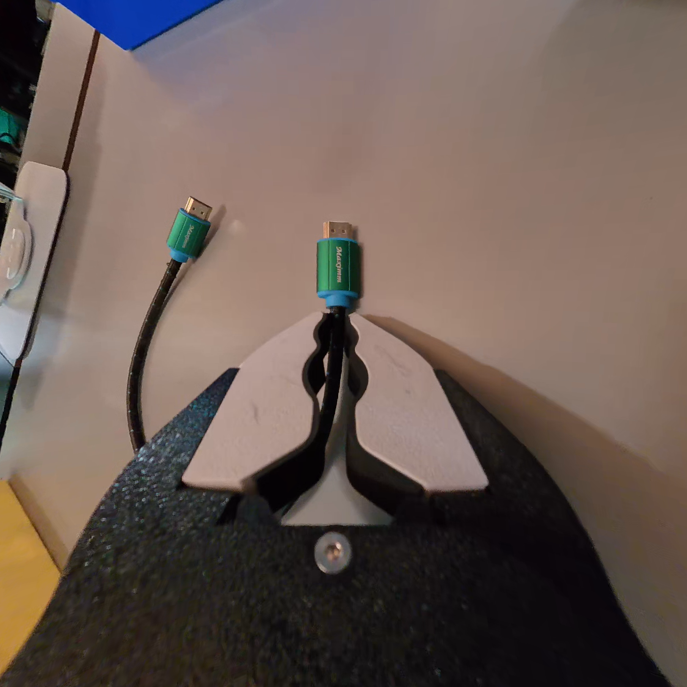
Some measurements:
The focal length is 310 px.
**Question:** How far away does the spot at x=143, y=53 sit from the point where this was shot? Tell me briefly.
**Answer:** Roughly 272 mm from the viewpoint.

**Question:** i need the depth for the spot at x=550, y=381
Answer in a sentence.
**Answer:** It's about 109 mm away.

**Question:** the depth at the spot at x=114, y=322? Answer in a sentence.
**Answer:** It's about 253 mm away.

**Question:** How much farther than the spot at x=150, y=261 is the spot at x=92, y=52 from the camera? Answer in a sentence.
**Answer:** The spot at x=92, y=52 is farther by 95 mm.

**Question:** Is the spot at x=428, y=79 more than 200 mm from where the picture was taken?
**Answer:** No

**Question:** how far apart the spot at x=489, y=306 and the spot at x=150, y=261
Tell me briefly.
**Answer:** Around 243 mm.

